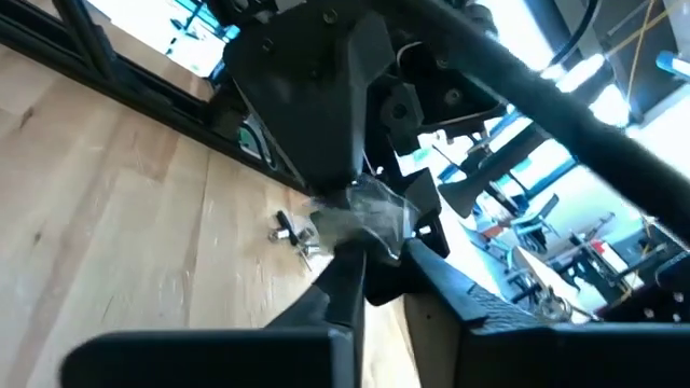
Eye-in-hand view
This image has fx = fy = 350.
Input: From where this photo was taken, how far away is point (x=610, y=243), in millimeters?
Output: 2980 mm.
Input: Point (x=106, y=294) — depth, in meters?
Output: 0.262 m.
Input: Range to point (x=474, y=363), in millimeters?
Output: 55 mm.
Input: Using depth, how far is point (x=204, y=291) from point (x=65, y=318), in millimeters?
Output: 106 mm.
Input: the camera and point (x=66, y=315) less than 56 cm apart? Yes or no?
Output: Yes.
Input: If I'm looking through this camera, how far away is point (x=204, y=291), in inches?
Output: 12.7 in.
